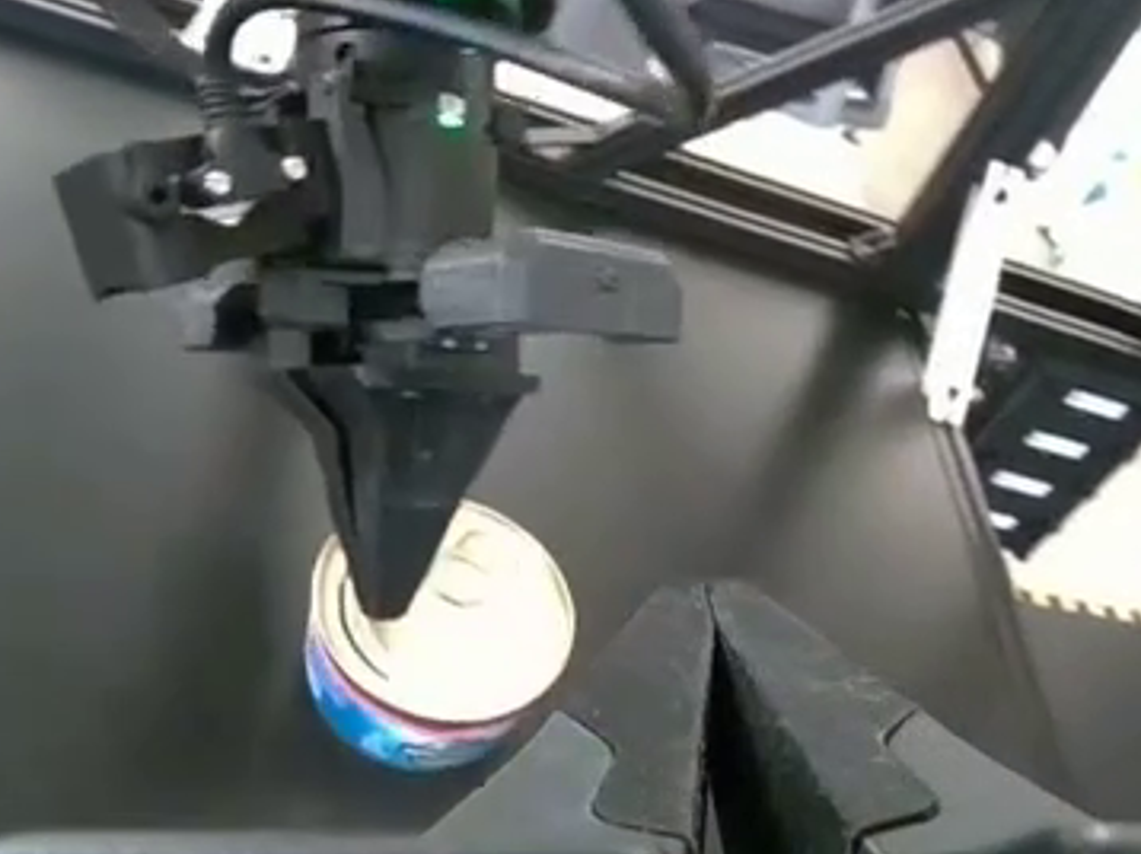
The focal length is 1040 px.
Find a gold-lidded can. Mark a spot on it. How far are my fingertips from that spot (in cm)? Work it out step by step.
Where the fingertips would meet: at (714, 632), depth ≈ 11.0 cm
Gold-lidded can: at (425, 680), depth ≈ 30.5 cm
Ahead = object depth - fingertip depth = 30.5 - 11.0 = 19.5 cm
Right of the fingertips ≈ -6.7 cm
Down from the fingertips ≈ 4.9 cm
Straight-line distance = sqrt(ahead^2 + right^2 + down^2) = sqrt(19.5^2 + (-6.7)^2 + 4.9^2) = 21.2 cm
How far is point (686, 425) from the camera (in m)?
0.518
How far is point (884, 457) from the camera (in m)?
0.557
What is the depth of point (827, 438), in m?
0.550
